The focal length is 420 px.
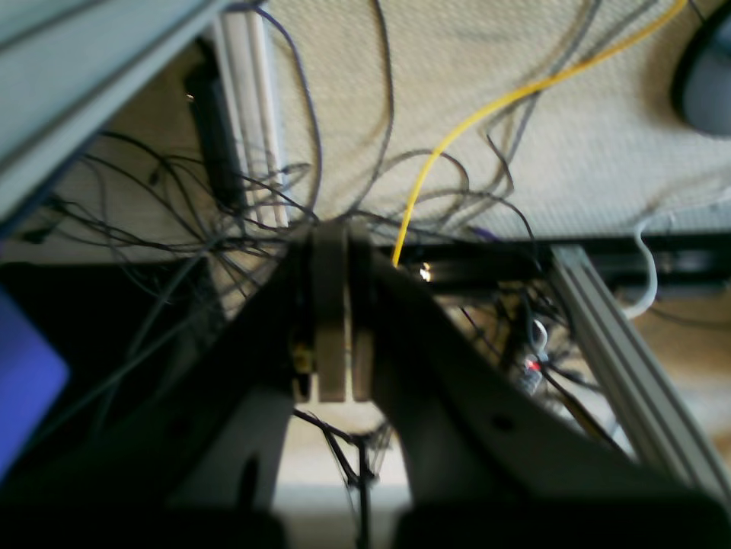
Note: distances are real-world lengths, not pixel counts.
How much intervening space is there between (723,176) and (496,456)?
0.725 metres

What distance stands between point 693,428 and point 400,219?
397mm

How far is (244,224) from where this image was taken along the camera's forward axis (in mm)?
561

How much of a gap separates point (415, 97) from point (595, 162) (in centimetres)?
26.0

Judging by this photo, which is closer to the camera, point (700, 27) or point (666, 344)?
point (700, 27)

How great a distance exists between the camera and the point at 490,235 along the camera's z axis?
0.629m

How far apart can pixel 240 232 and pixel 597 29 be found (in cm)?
47.6

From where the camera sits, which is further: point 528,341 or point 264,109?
point 528,341

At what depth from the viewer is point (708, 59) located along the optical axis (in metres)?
0.457

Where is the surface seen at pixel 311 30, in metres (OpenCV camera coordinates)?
(-0.055, -0.244, 0.415)

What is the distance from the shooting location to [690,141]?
546mm

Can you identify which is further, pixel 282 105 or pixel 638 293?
pixel 638 293

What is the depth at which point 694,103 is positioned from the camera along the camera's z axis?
19.30 inches

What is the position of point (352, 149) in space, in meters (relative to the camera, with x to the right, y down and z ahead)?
(-0.017, -0.152, 0.511)

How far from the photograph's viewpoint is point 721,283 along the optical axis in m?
0.664

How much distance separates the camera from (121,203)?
1.754 ft

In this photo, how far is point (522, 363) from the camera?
68.5 centimetres
